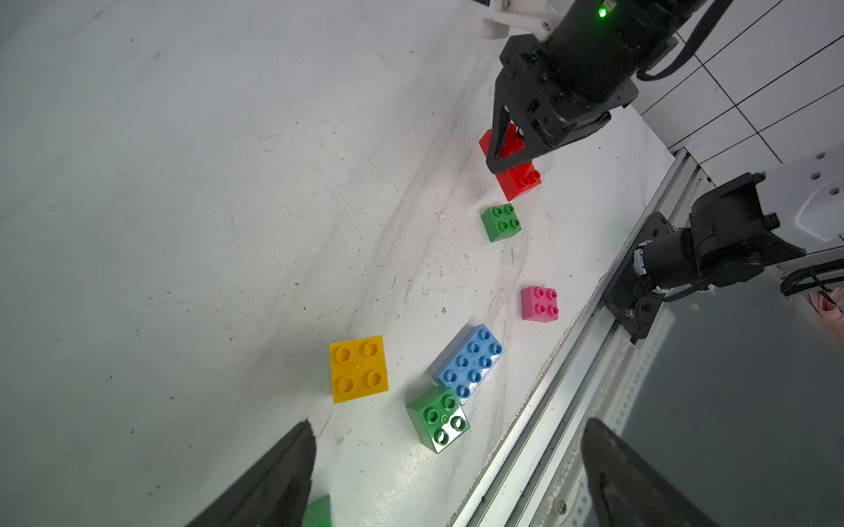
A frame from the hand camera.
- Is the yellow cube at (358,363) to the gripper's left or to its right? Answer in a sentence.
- That's left.
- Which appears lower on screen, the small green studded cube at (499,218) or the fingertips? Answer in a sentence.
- In the frame, the fingertips appear lower than the small green studded cube at (499,218).
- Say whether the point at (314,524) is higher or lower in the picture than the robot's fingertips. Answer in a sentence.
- In the picture, the point at (314,524) appears lower than the robot's fingertips.
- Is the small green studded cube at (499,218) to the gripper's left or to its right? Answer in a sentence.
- That's right.
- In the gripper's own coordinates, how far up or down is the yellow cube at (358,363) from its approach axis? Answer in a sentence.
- Go 3.8 cm down.
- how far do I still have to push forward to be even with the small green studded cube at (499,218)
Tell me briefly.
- The small green studded cube at (499,218): 24.1 cm.
